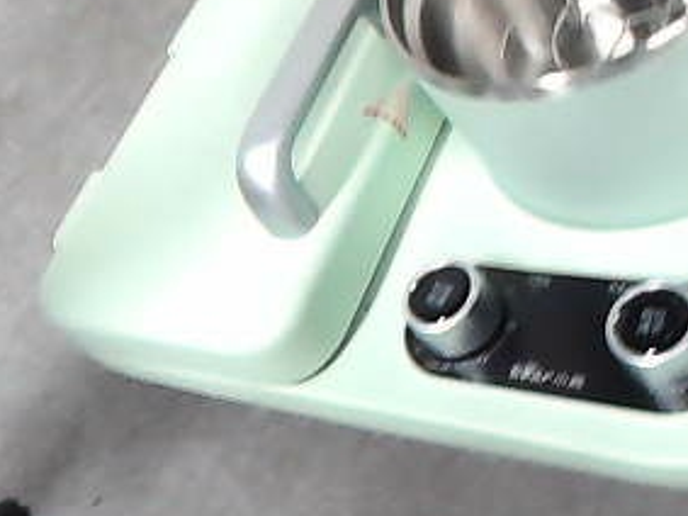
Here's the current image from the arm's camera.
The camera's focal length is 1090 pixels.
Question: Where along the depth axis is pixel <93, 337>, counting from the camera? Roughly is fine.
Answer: ~0.50 m

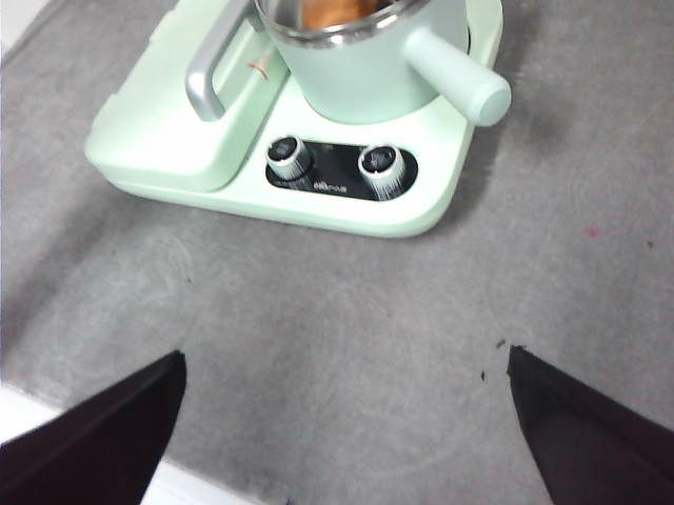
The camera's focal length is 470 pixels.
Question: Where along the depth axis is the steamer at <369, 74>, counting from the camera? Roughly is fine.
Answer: ~0.35 m

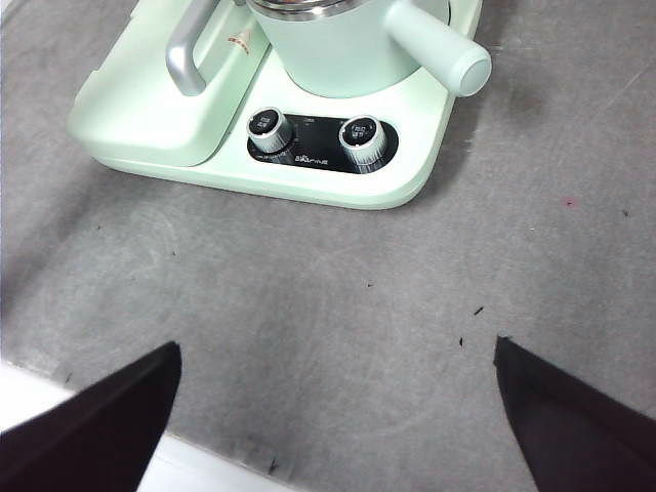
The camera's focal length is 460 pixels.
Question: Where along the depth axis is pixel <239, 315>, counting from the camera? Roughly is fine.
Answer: ~0.39 m

